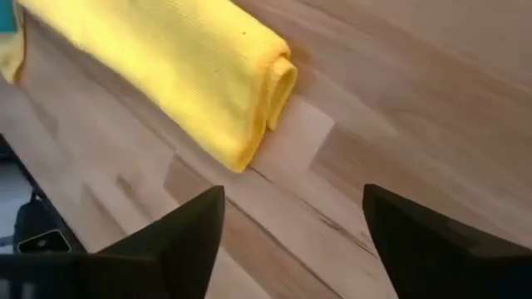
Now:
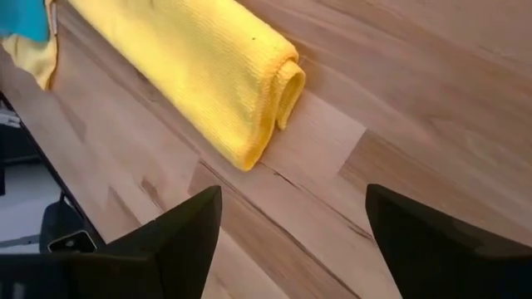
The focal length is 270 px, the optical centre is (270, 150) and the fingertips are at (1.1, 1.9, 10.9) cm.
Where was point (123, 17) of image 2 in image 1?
[96, 16]
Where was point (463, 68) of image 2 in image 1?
[425, 63]
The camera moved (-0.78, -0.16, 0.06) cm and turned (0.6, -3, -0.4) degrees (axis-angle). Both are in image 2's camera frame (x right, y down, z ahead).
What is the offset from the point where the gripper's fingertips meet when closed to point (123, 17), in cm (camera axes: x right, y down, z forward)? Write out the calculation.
Match in image 1: (96, 16)
Lens distortion: small
Without the rotation = (96, 16) rotated by (-0.6, 3, 0.4) degrees = (117, 22)
Parallax in x = 117 - 123 = -6 px, too small to triangulate
Estimated depth ~ 22.5 cm
Right of the camera ~ -12.4 cm
Down from the camera ~ -11.3 cm
Offset = (right, down, depth) - fingertips = (-12.4, -11.3, 22.5) - (1.1, 1.9, 10.9) = (-13.5, -13.2, 11.6) cm
Between the fingers? no
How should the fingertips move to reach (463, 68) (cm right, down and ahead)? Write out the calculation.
Match in image 1: (425, 63)
Lens distortion: small
Without the rotation = (425, 63) rotated by (-0.6, 3, 0.4) degrees = (444, 65)
Parallax in x = 444 - 463 = -19 px
Pixels from centre = 444 - 270 = 174 px
Depth = (focal length * move right - pixels from centre * move ahead) / parallax = (270 * (-0.78) - 174 * 0.06) / (-19) = (-210.6 - 10.44) / (-19) = -221.04 / (-19) = 11.6 cm
Right of the camera = (x - centre x) * depth / focal length = (463 - 270) * 11.6 / 270 = 8.3 cm
Down from the camera = (y - centre y) * depth / focal length = (68 - 150) * 11.6 / 270 = -3.5 cm
Offset = (right, down, depth) - fingertips = (8.3, -3.5, 11.6) - (1.1, 1.9, 10.9) = (7.2, -5.4, 0.7) cm
Between the fingers? no
